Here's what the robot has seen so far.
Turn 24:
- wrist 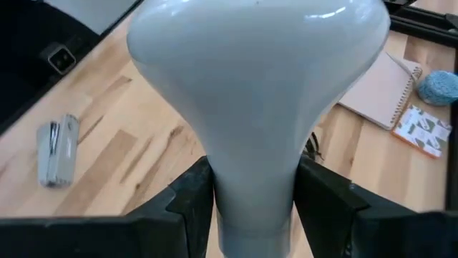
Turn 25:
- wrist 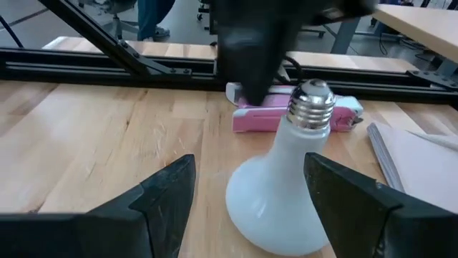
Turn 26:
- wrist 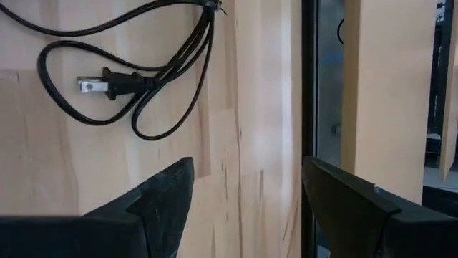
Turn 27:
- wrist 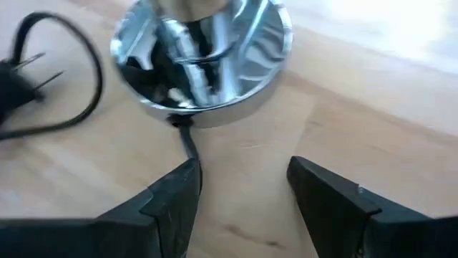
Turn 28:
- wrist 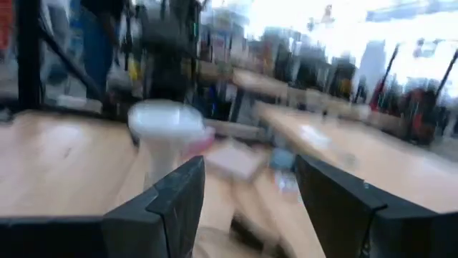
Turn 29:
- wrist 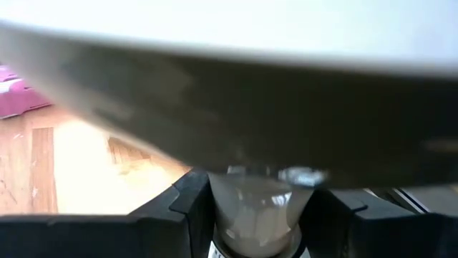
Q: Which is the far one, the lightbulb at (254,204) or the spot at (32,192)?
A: spot at (32,192)
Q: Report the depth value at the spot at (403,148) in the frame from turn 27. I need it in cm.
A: 10.6
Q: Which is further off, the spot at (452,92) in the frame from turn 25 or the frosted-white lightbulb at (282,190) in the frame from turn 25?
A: spot at (452,92) in the frame from turn 25
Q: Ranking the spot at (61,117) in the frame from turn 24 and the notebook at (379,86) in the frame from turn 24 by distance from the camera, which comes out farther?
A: notebook at (379,86) in the frame from turn 24
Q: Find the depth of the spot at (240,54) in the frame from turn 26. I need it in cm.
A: 26.9
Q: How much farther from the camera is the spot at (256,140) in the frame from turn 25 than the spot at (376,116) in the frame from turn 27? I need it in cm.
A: 17.2
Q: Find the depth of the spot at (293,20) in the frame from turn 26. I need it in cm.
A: 33.2
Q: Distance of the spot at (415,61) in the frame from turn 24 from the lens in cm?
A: 50.6
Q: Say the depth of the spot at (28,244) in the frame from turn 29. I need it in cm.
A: 3.6
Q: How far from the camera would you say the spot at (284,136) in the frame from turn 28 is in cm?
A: 85.9
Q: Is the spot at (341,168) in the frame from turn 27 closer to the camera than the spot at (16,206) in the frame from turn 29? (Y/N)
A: Y
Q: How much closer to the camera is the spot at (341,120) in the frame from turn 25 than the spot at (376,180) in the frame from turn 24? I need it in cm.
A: 8.6
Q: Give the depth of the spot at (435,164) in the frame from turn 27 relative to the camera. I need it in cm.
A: 10.2
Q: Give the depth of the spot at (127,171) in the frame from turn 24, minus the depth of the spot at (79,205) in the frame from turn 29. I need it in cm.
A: 24.3
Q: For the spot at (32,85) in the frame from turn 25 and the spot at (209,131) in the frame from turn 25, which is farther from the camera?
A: spot at (32,85) in the frame from turn 25
